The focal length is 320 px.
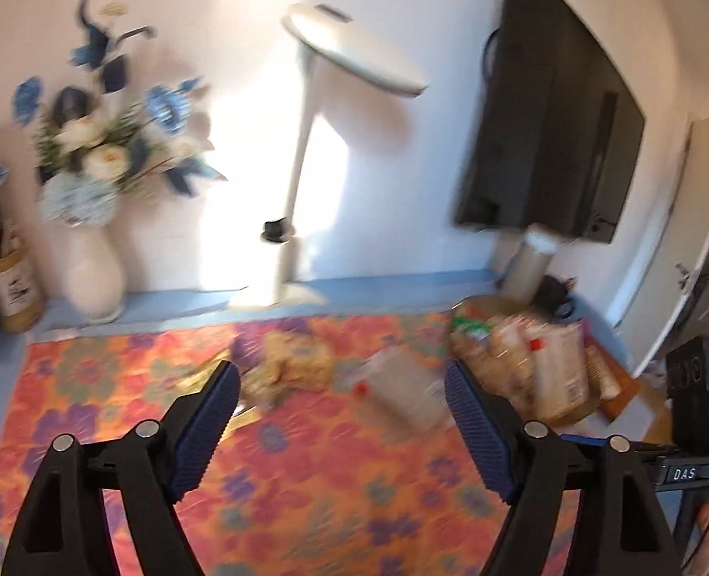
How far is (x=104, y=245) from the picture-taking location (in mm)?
329

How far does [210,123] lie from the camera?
357 millimetres

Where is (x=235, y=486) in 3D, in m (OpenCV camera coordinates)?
(-0.106, 0.181, 0.238)

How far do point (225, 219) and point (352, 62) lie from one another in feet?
1.035

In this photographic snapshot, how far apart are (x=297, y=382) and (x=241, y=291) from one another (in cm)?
20.5

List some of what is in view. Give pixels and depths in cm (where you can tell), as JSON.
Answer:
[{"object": "round woven basket", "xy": [568, 414], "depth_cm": 32.8}, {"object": "white desk lamp", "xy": [297, 166], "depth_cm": 45.3}, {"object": "clear-wrapped packet", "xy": [399, 387]}, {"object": "tall flask", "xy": [527, 262], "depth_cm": 52.7}, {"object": "dark mug", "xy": [556, 294], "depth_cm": 57.9}, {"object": "television", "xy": [548, 135], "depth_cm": 50.7}]

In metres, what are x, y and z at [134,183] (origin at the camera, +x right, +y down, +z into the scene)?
(-0.272, -0.130, 0.318)

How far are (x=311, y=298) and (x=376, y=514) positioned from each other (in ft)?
1.093

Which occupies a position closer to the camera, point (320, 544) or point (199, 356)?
point (320, 544)

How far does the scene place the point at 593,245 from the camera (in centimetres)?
110.7

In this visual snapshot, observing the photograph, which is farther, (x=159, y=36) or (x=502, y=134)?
(x=502, y=134)

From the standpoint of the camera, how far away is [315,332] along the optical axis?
42.3 cm

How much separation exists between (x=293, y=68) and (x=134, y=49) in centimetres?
22.0

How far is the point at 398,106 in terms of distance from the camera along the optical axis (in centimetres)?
46.0

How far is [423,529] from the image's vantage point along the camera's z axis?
0.771 ft

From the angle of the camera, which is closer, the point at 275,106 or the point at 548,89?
the point at 275,106

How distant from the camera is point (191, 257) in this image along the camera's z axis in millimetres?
451

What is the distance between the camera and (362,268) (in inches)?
24.31
